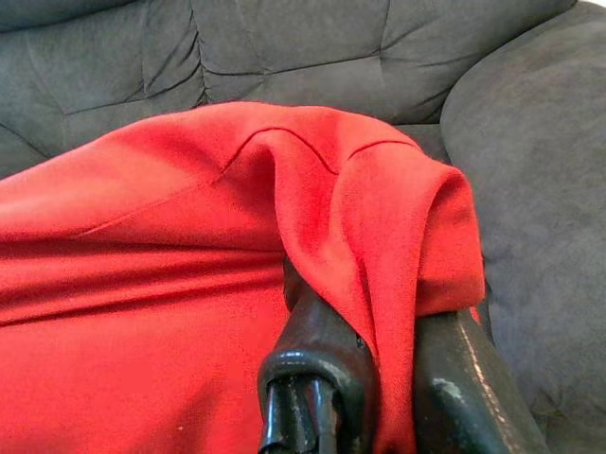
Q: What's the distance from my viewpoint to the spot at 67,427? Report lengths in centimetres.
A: 10.1
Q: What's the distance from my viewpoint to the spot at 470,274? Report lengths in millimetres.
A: 63
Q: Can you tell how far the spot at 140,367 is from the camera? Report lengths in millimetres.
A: 104
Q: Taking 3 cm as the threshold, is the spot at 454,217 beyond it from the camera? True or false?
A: true
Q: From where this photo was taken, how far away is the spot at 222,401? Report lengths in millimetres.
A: 100
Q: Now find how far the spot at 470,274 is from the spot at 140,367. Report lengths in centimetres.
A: 8.8
